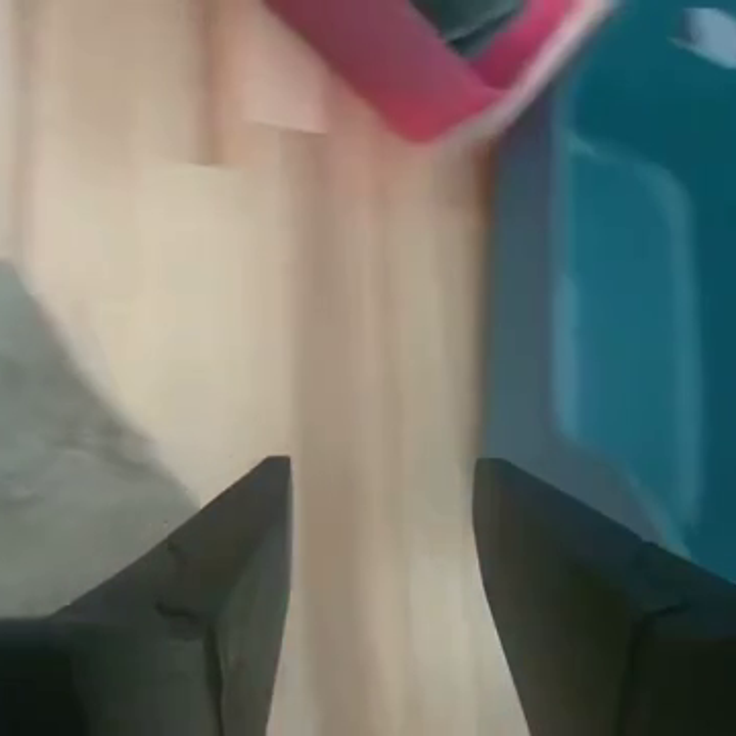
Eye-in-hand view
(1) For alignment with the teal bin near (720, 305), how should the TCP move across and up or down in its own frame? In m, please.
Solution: 0.22 m to the right, then 0.05 m down
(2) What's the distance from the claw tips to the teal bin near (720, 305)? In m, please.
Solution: 0.37 m
